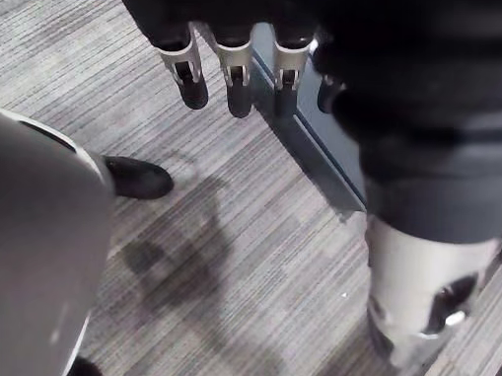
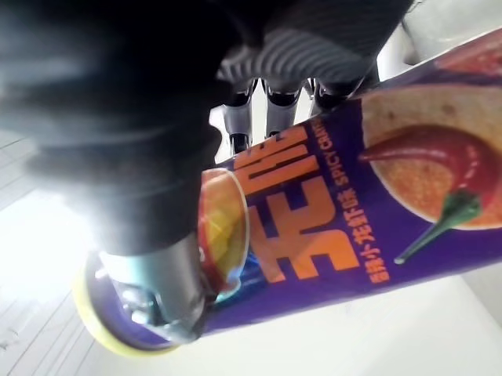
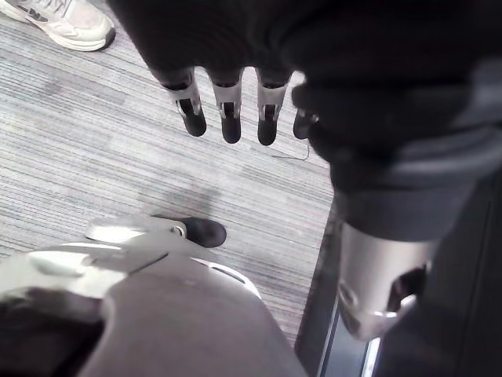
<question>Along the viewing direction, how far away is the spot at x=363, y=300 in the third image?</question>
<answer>88 millimeters</answer>
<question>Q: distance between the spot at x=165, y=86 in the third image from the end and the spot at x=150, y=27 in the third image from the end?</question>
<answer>481 millimeters</answer>
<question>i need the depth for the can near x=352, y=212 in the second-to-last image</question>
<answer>81 millimeters</answer>
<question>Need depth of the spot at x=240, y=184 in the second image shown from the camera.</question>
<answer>95 millimeters</answer>
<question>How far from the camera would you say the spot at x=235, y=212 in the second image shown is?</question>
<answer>92 millimeters</answer>
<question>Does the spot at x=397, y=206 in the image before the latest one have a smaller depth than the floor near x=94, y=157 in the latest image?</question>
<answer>yes</answer>
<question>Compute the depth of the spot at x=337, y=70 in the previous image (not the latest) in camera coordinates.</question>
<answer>63 millimeters</answer>
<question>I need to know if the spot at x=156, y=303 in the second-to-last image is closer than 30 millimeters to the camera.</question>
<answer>no</answer>
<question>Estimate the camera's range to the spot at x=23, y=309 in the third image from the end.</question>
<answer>186 millimeters</answer>
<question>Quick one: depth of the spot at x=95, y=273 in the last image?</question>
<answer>120 millimeters</answer>
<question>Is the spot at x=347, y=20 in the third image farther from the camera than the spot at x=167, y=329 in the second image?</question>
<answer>no</answer>
